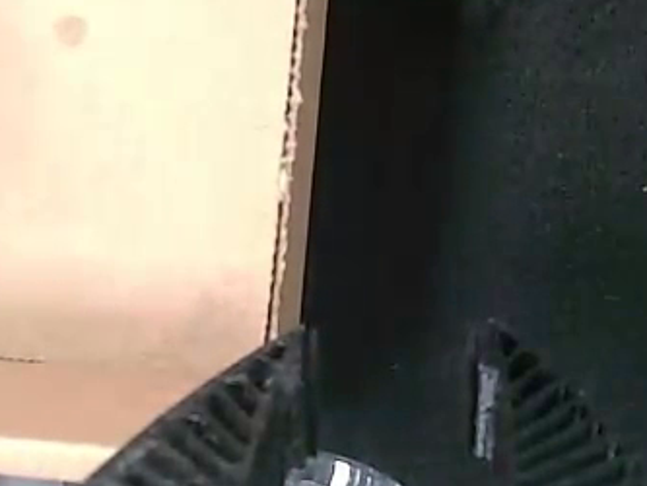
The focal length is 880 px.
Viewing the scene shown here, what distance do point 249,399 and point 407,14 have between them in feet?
0.304

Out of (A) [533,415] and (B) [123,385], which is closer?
(A) [533,415]

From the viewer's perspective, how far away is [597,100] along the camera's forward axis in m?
0.172

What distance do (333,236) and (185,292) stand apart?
0.103ft

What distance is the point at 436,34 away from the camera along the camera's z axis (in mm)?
174

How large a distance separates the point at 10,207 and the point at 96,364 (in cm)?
3.6

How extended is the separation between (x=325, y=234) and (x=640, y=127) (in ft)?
0.216

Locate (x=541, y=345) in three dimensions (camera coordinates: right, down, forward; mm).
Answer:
(43, 20, 174)

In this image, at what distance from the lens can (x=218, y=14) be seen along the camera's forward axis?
17.6cm

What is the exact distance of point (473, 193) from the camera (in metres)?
0.175

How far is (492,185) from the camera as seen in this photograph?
0.571 ft

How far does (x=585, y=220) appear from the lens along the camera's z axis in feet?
0.565

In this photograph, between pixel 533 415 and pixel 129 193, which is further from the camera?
pixel 129 193

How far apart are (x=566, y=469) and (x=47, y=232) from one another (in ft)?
0.383

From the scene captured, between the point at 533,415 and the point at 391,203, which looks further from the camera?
the point at 391,203

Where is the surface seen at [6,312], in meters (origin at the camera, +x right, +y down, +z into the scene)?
(-0.063, 0.014, 0.182)

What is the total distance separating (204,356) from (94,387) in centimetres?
2.3

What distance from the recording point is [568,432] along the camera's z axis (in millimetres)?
112

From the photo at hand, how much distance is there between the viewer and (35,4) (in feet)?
0.591

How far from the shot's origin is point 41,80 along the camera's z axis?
0.592 feet

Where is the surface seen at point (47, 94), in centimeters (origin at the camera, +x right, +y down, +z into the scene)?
(-5.5, -3.0, 18.0)
